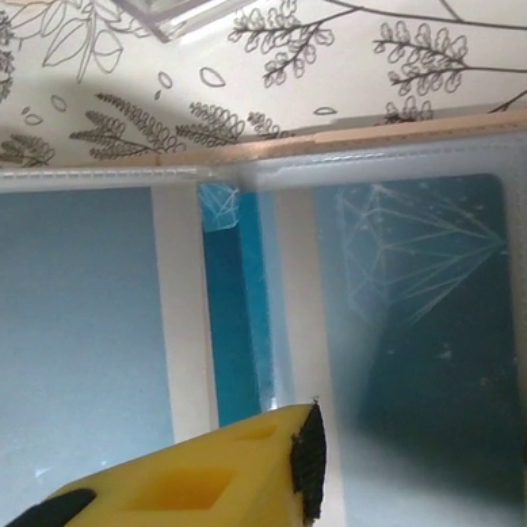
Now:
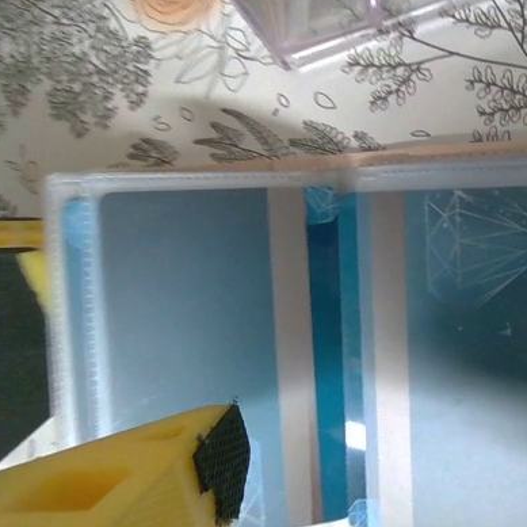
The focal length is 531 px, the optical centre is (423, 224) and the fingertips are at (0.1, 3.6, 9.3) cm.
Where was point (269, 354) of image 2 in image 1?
[160, 389]
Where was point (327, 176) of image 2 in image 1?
[222, 172]
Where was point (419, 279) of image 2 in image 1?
[338, 295]
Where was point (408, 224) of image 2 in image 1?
[321, 227]
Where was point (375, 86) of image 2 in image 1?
[269, 55]
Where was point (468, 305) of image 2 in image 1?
[398, 324]
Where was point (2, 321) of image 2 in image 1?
out of view
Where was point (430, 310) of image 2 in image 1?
[353, 332]
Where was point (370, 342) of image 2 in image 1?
[286, 371]
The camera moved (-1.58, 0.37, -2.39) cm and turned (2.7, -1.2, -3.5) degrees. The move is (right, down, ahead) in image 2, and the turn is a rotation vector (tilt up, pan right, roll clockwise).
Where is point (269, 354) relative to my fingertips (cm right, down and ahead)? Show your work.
In image 1: (160, 389)
Lens distortion: small
With the camera's turn undone = (160, 389) rotated by (-2.7, 1.2, 3.5) degrees = (160, 399)
Disparity in x = 160 - 269 = -109 px
Pixels from centre = 160 - 423 = -263 px
Depth = (focal length * move right - pixels from centre * move ahead) / disparity = (531 * (-1.58) - (-263) * (-2.39)) / (-109) = (-838.98 - 628.57) / (-109) = -1467.55 / (-109) = 13.5 cm
Right of the camera = (x - centre x) * depth / focal length = (269 - 423) * 13.5 / 531 = -3.9 cm
Down from the camera = (y - centre y) * depth / focal length = (354 - 224) * 13.5 / 531 = 3.3 cm
Offset = (right, down, depth) - fingertips = (-3.9, 3.3, 13.5) - (0.1, 3.6, 9.3) = (-4.0, -0.3, 4.2) cm
If I closed now, would that point be between the fingertips? no
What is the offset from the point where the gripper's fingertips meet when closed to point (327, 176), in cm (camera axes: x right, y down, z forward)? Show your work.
In image 1: (222, 172)
Lens distortion: small
With the camera's turn undone = (222, 172) rotated by (-2.7, 1.2, 3.5) degrees = (238, 186)
Disparity in x = 238 - 327 = -89 px
Pixels from centre = 238 - 423 = -185 px
Depth = (focal length * move right - pixels from centre * move ahead) / disparity = (531 * (-1.58) - (-185) * (-2.39)) / (-89) = (-838.98 - 442.15) / (-89) = -1281.13 / (-89) = 14.4 cm
Right of the camera = (x - centre x) * depth / focal length = (327 - 423) * 14.4 / 531 = -2.6 cm
Down from the camera = (y - centre y) * depth / focal length = (176 - 224) * 14.4 / 531 = -1.3 cm
Offset = (right, down, depth) - fingertips = (-2.6, -1.3, 14.4) - (0.1, 3.6, 9.3) = (-2.7, -4.9, 5.1) cm
If I closed now, would that point be between the fingertips? no
